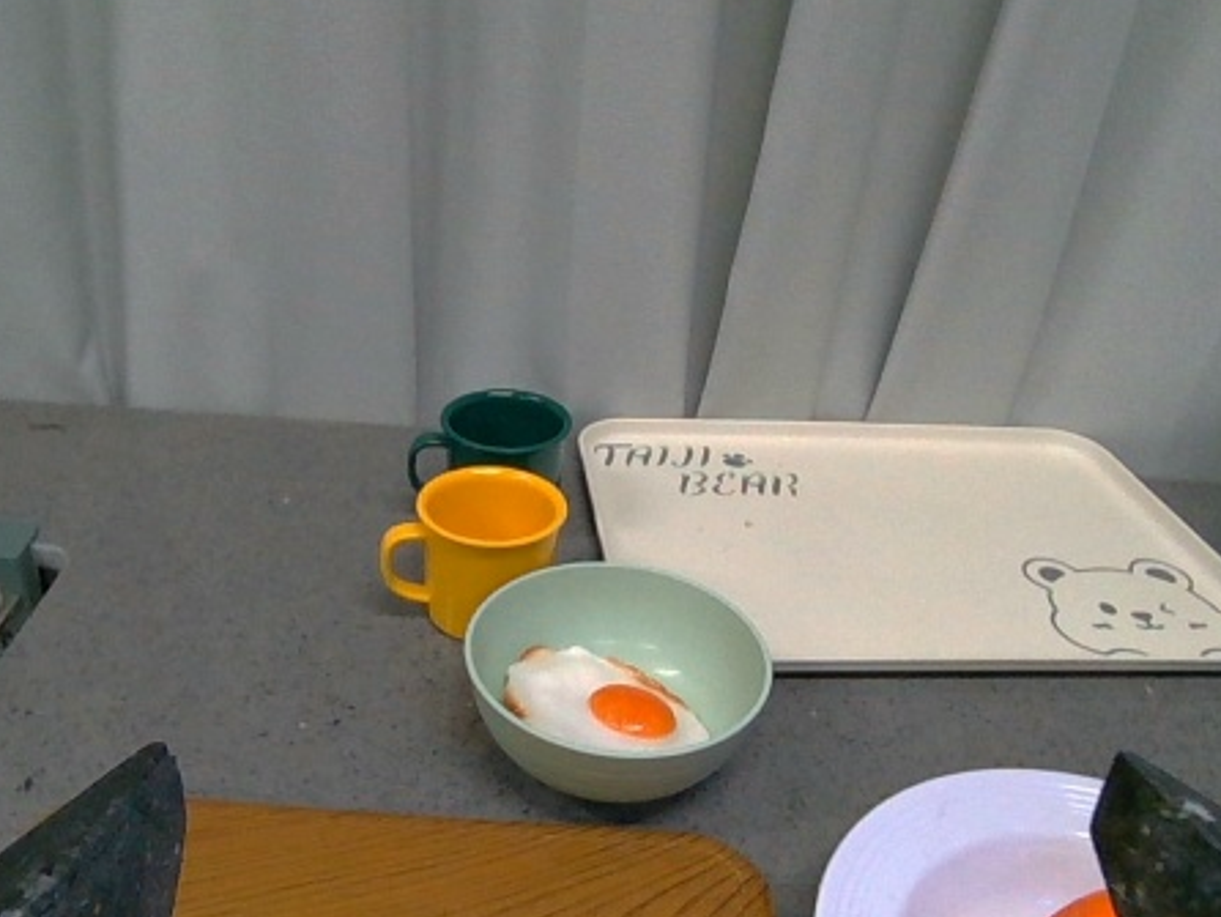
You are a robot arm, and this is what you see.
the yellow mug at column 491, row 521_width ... 90 mm
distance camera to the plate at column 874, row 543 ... 671 mm
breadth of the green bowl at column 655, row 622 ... 130 mm
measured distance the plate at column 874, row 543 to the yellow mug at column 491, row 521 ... 247 mm
